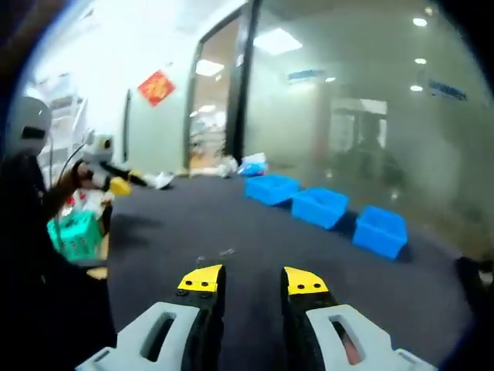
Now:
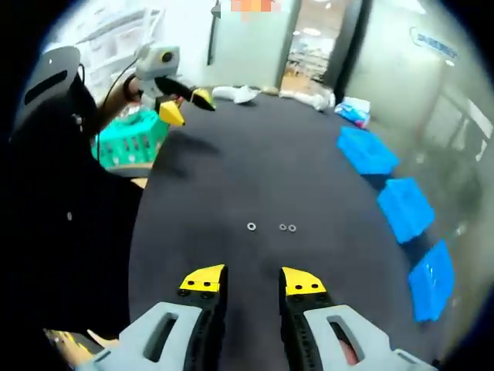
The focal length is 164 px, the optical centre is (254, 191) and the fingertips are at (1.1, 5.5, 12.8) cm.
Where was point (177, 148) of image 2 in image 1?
[124, 227]
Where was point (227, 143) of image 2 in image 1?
[164, 216]
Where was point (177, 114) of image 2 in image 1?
[126, 186]
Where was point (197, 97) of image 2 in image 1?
[133, 177]
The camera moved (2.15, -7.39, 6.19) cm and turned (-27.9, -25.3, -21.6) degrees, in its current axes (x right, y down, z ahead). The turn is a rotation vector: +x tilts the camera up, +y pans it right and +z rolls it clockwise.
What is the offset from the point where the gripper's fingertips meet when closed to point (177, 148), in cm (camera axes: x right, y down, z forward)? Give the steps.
In image 1: (124, 227)
Lens distortion: too large to triangulate
Depth ~ 26.6 cm
Right of the camera ~ -14.0 cm
Down from the camera ~ -7.7 cm
Offset = (right, down, depth) - fingertips = (-14.0, -7.7, 26.6) - (1.1, 5.5, 12.8) = (-15.1, -13.2, 13.8) cm
Is that point where the fingertips would close? no
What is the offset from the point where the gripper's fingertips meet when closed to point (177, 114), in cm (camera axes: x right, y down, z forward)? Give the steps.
In image 1: (126, 186)
Lens distortion: too large to triangulate
Depth ~ 19.4 cm
Right of the camera ~ -10.7 cm
Down from the camera ~ -10.9 cm
Offset = (right, down, depth) - fingertips = (-10.7, -10.9, 19.4) - (1.1, 5.5, 12.8) = (-11.8, -16.4, 6.6) cm
Is that point where the fingertips would close? no
